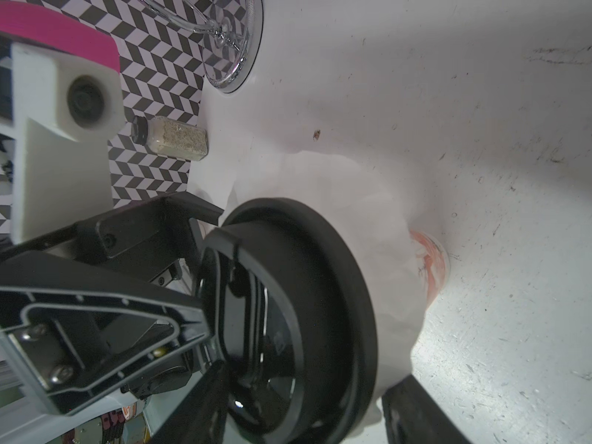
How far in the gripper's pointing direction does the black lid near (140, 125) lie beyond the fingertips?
Approximately 36.4 centimetres
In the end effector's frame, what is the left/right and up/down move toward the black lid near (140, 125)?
Left 23.3 centimetres and up 4.6 centimetres
